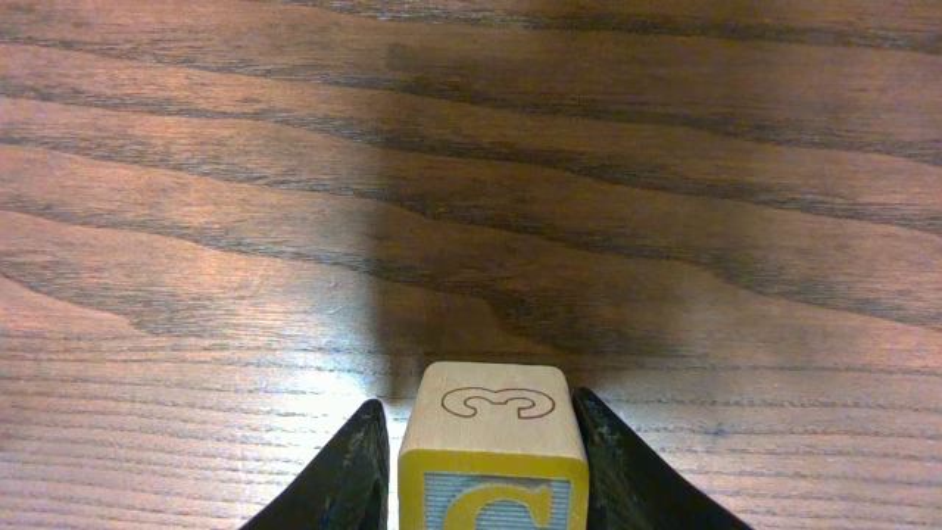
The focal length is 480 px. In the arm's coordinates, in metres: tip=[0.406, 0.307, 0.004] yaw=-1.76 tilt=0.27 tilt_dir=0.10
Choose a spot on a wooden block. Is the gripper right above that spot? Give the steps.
Wooden block: at (493, 432)
Going straight down, the gripper lands at: (465, 437)
Offset right in the picture: about 0.006 m
Offset up in the picture: about 0.010 m
Picture right, in the arm's axes = (cos(yaw), sin(yaw)) = (cos(-1.76), sin(-1.76)) = (-0.188, -0.982)
Picture up, in the arm's axes = (-sin(yaw), cos(yaw)) = (0.982, -0.188)
Move = offset right * picture right + offset up * picture up = 0.006 * (-0.188, -0.982) + 0.010 * (0.982, -0.188) = (0.009, -0.008) m
Goal = tip + move = (0.406, 0.307) + (0.009, -0.008) = (0.415, 0.299) m
Distance to move = sqrt(0.009^2 + (-0.008)^2) = 0.012 m
Lined up (within 0.02 m)? 0.012 < 0.02, so yes
